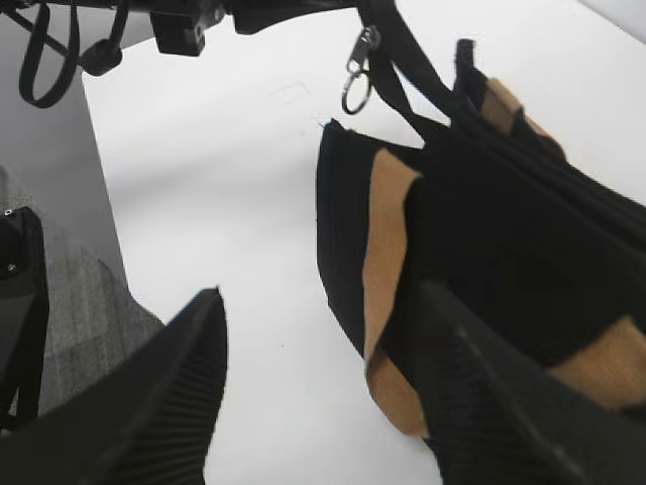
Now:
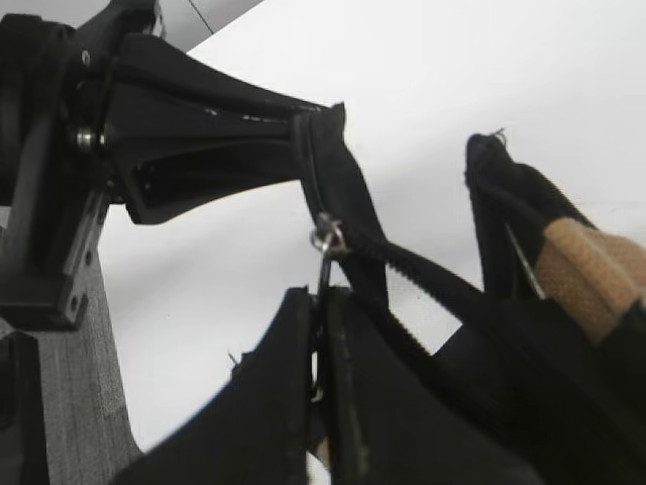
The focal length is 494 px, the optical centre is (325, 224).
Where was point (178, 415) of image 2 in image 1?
[175, 276]
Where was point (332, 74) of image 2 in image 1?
[323, 55]
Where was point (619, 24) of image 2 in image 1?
[528, 51]
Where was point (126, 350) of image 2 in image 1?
[129, 232]
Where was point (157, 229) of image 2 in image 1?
[163, 149]
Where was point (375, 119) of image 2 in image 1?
[354, 90]
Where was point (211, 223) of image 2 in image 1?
[212, 148]
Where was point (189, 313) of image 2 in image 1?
[189, 208]
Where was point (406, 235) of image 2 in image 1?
hidden
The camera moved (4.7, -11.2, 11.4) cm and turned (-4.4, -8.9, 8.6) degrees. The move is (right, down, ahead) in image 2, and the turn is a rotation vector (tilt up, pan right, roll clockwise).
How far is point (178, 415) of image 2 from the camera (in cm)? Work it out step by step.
Match in image 1: (175, 276)
Lens distortion: small
Corrected for the turn = (175, 276) rotated by (4.4, 8.9, -8.6) degrees = (262, 252)
Disparity in y = 252 - 415 = -163 px
Pixels from centre = 252 - 224 = 28 px
Depth = (focal length × move down - pixels from centre × move ahead) / disparity = (494 × (-11.2) - 28 × 11.4) / (-163) = (-5532.8 - 319.2) / (-163) = -5852 / (-163) = 35.9 cm
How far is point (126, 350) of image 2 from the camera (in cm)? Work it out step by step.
Match in image 1: (129, 232)
Lens distortion: small
Corrected for the turn = (129, 232) rotated by (4.4, 8.9, -8.6) degrees = (214, 217)
Disparity in y = 217 - 350 = -133 px
Pixels from centre = 217 - 224 = -7 px
Depth = (focal length × move down - pixels from centre × move ahead) / disparity = (494 × (-11.2) - (-7) × 11.4) / (-133) = (-5532.8 - (-79.8)) / (-133) = -5453 / (-133) = 41.0 cm
